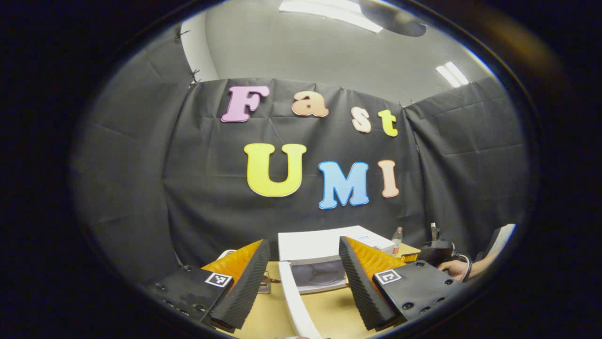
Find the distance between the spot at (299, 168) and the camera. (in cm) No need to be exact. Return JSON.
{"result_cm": 84}

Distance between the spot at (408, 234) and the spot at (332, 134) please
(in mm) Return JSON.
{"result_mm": 1048}

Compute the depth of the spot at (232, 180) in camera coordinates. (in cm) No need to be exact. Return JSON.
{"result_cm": 73}

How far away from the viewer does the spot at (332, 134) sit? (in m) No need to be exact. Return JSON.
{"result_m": 0.93}

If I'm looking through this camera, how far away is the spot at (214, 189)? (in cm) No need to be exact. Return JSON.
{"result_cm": 69}

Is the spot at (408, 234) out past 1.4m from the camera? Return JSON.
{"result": false}

